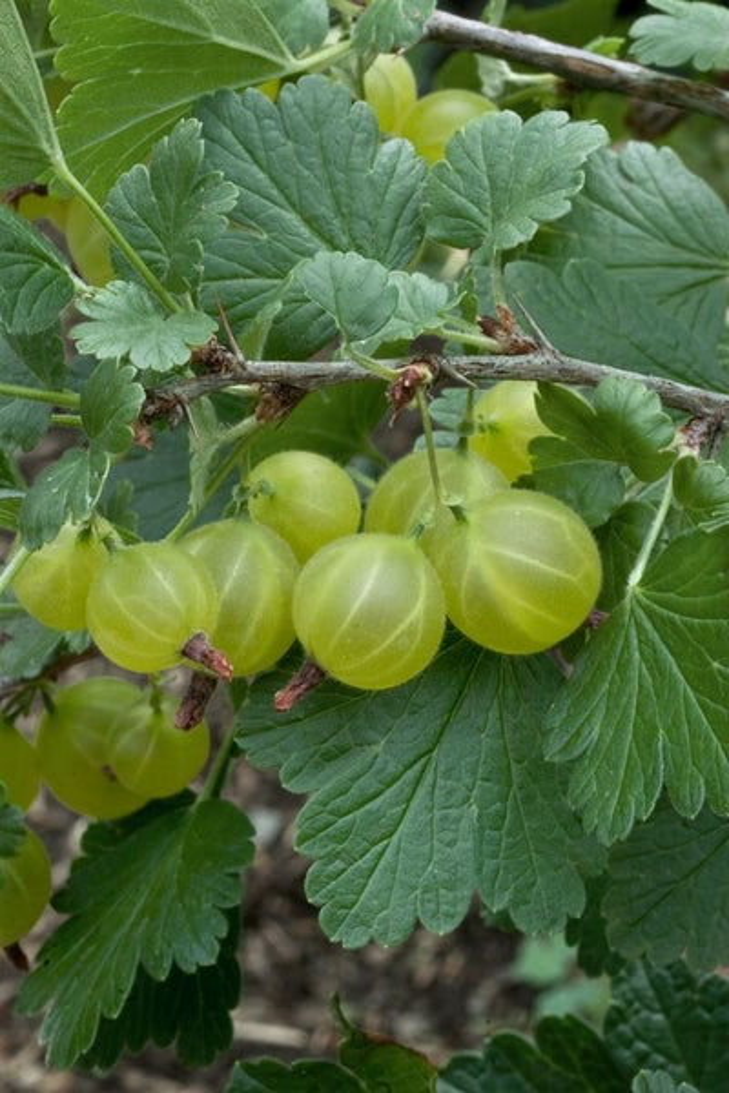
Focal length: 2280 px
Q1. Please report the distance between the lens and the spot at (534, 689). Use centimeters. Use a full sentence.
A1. The camera depth at the spot at (534, 689) is 26.1cm.

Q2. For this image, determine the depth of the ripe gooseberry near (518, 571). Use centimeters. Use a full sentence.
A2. Seen from the camera, the ripe gooseberry near (518, 571) lies at a depth of 24.1cm.

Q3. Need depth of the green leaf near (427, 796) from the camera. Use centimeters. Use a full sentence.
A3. Along the camera's viewing axis, the green leaf near (427, 796) is 25.7cm out.

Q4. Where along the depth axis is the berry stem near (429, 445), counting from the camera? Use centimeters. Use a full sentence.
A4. The berry stem near (429, 445) has a depth from the camera of 24.3cm.

